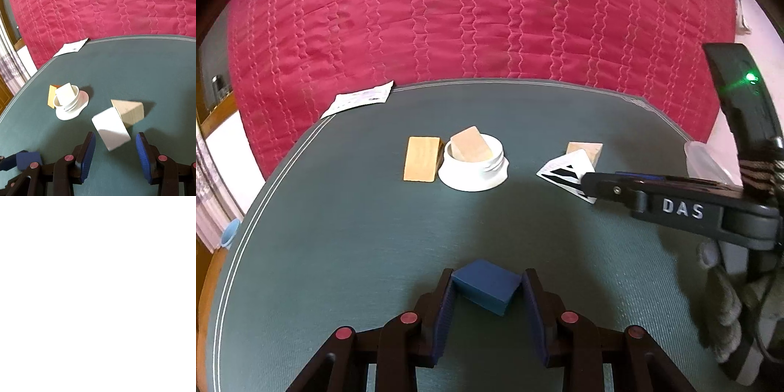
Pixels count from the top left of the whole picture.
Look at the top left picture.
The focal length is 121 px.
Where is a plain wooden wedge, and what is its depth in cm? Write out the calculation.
Pixel: (130, 111)
Edge pixels: (119, 113), (140, 101)
Size in the image = √((140 - 119)² + (113 - 101)²) = 24 px
Physical size ≈ 2.6 cm
Distance from the camera = focal length · physical size / size in the image = 121 · 2.6 / 24 = 13.1 cm
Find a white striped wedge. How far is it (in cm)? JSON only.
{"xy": [112, 129], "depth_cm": 13.1}
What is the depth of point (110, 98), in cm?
19.0
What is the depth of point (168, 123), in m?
0.137
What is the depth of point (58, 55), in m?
0.433
